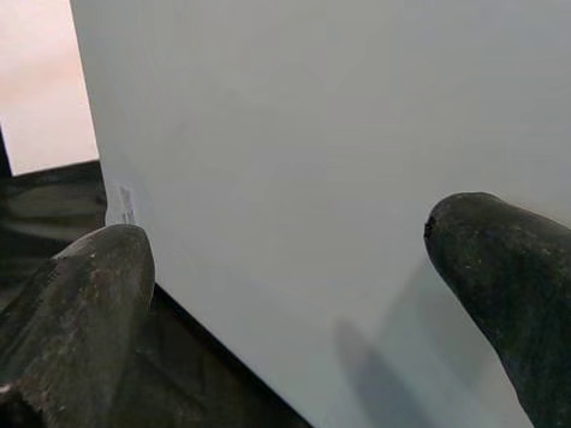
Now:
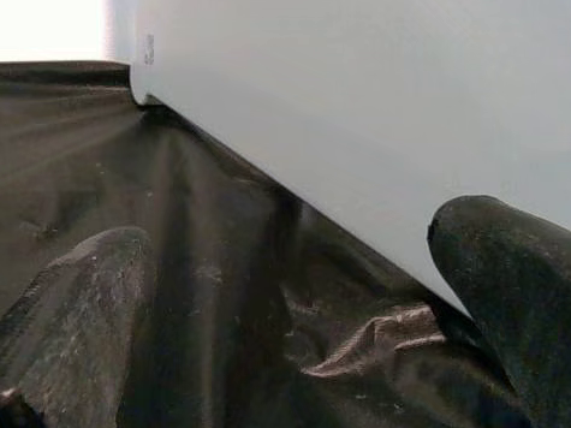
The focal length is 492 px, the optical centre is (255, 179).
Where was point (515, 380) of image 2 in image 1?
on the gripper
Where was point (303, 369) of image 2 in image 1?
out of view
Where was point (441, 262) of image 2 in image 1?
on the gripper
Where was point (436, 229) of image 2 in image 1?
on the gripper
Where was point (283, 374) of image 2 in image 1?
out of view
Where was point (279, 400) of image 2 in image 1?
out of view
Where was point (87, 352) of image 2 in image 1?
on the gripper
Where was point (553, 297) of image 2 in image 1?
on the gripper
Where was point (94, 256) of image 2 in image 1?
on the gripper
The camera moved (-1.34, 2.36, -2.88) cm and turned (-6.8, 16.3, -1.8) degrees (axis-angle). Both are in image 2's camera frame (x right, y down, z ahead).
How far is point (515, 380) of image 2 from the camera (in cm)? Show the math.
Match in image 1: it moves with the camera, so can't triangulate
Depth ~ 8.0 cm
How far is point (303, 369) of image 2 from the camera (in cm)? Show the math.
Match in image 1: out of view, so can't triangulate
Depth ~ 21.1 cm
